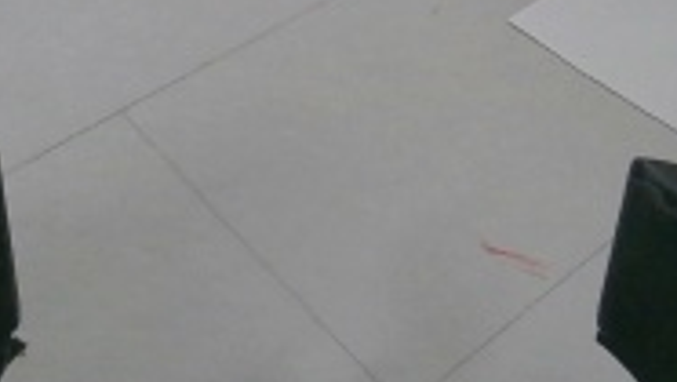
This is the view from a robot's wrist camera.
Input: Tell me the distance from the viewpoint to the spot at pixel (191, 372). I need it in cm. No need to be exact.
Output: approximately 14 centimetres
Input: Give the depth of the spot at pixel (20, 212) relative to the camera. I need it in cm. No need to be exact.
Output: approximately 16 centimetres
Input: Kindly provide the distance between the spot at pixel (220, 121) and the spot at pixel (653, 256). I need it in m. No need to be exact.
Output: approximately 0.12 metres
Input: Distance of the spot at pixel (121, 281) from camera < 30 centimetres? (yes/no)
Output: yes
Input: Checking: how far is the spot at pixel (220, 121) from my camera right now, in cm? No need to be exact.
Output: approximately 18 centimetres
